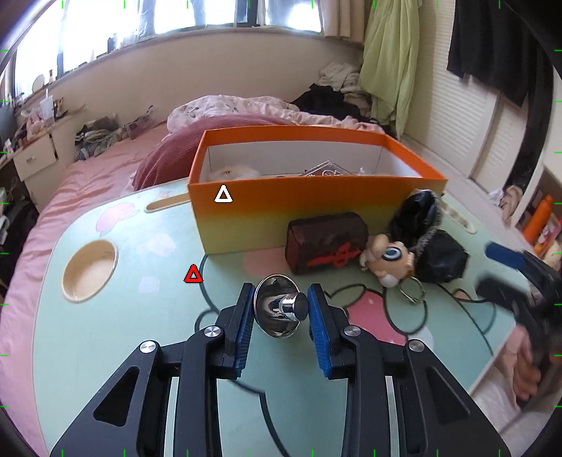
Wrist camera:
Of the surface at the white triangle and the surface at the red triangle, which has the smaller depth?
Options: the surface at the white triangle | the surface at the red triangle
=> the surface at the white triangle
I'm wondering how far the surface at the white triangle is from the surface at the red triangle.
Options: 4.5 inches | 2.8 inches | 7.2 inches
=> 2.8 inches
